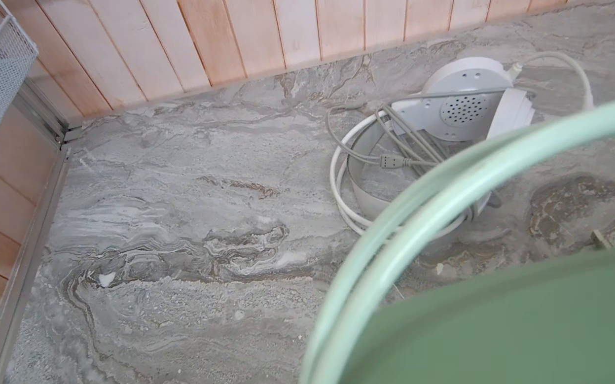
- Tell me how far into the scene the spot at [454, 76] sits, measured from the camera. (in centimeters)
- 37 cm.
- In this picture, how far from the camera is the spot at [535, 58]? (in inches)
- 20 in.
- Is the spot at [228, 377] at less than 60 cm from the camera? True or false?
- True.
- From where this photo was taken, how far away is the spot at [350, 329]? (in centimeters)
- 6 cm.
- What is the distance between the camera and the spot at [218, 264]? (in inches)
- 15 in.
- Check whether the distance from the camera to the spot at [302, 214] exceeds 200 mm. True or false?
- True.
